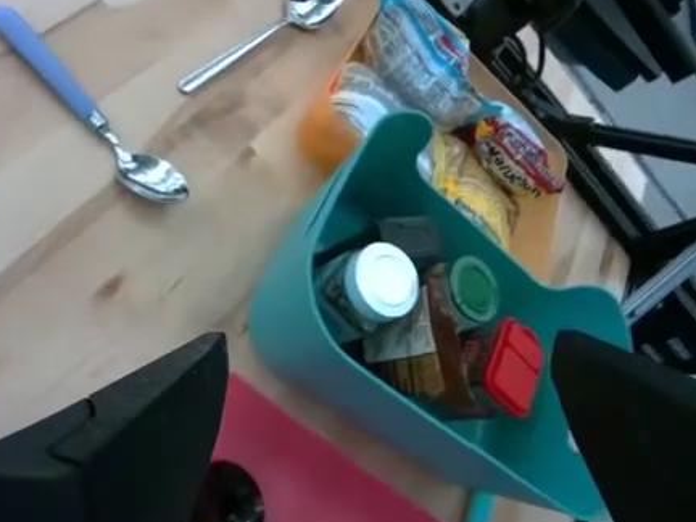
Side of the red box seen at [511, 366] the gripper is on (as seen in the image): left
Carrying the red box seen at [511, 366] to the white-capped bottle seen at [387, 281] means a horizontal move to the left in the frame.
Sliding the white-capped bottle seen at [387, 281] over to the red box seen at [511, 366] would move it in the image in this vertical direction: down.
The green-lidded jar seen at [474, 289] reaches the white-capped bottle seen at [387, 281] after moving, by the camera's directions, 0.060 m to the left, 0.007 m up and 0.041 m back.
